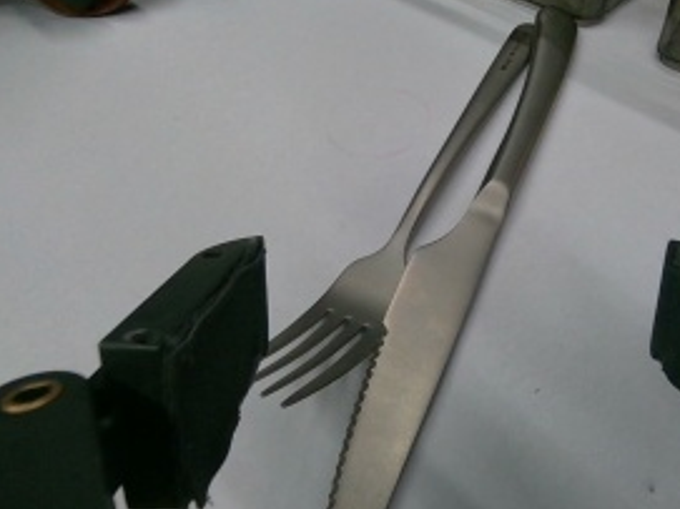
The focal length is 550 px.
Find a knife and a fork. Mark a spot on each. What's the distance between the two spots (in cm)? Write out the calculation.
Knife: pixel (427, 314), depth ≈ 15.3 cm
Fork: pixel (342, 322), depth ≈ 15.3 cm
Offset in the image plane ≈ 2.4 cm
Depth offset = 15.3 - 15.3 = 0.0 cm
Total distance = sqrt(offset in the image plane^2 + depth offset^2) = sqrt(2.4^2 + 0.0^2) = 2.4 cm
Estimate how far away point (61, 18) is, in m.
0.280
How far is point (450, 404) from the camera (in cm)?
13.7
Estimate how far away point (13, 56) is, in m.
0.261
